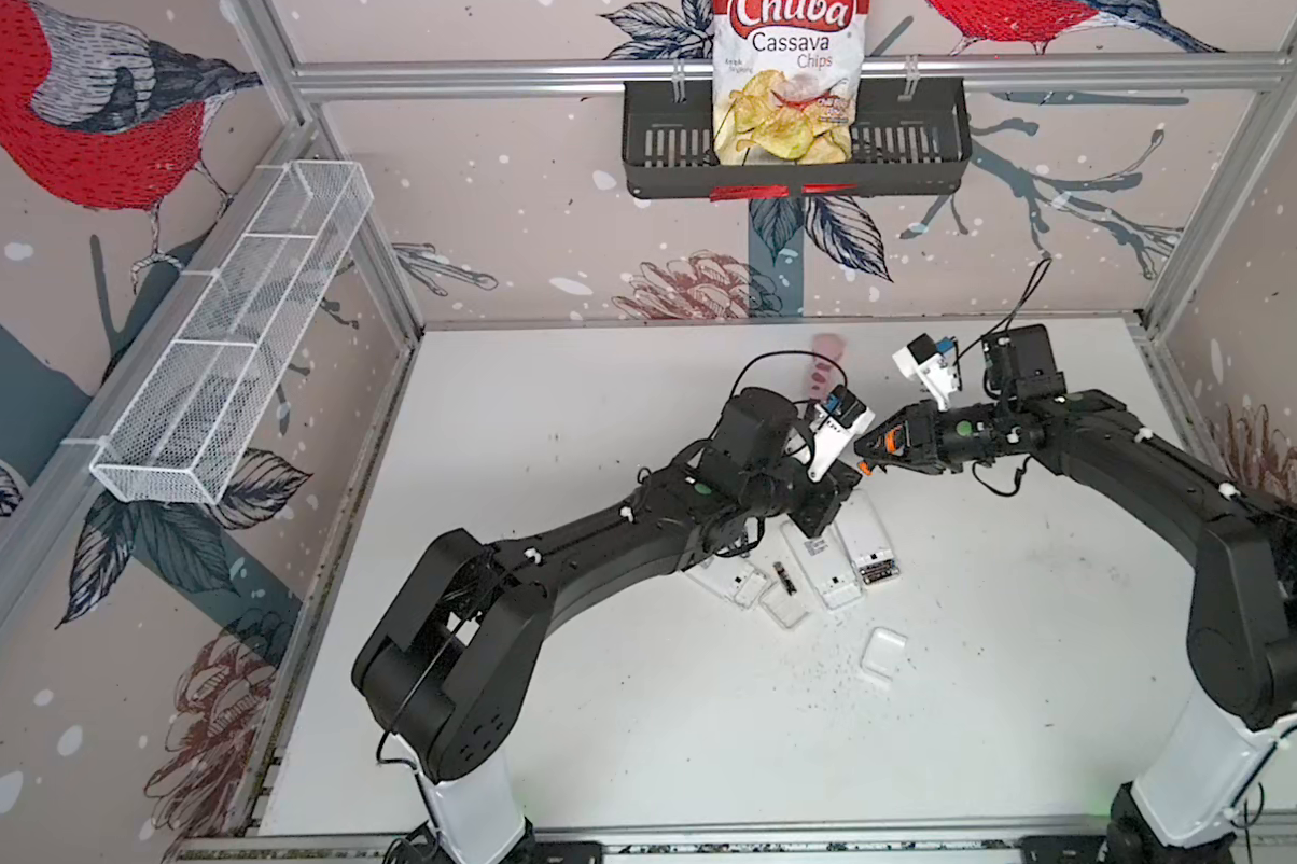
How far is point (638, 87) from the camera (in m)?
0.926
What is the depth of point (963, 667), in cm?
89.4
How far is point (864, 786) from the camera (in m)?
0.821
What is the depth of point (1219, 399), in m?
1.120
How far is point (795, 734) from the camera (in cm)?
84.4
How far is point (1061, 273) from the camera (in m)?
1.220
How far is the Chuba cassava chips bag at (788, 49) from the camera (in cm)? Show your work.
True span: about 16.9 cm
Edges: (712, 46), (864, 52)
Span in the image = sqrt((864 - 712)^2 + (52 - 46)^2) = 152 px
Focal length: about 780 px
Depth = focal length * true span / span in the image = 780 * 16.9 / 152 = 86.7 cm
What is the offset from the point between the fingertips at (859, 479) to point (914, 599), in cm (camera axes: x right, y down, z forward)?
7.6, 15.1, 7.1
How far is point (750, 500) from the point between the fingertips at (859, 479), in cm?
18.5
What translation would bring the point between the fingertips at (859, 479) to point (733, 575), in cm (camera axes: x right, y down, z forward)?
-14.0, 12.5, 8.2
